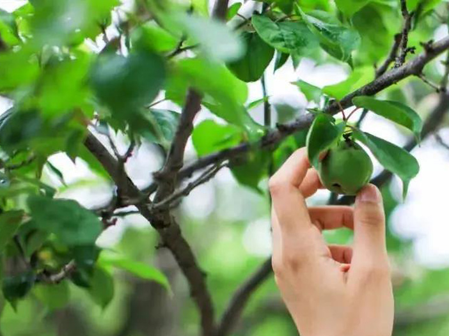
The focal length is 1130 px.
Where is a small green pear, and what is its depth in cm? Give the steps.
Pixel: (346, 168)
Endpoints: (334, 191), (357, 144)
Span in pixels = √((357 − 334)² + (191 − 144)²) = 52 px
Physical span ≈ 3.4 cm
Depth = focal length × physical span ÷ span in pixels = 1130 × 3.4 ÷ 52 = 73.9 cm
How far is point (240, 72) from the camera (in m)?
0.724
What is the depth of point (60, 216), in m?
0.638
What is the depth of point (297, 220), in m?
0.747
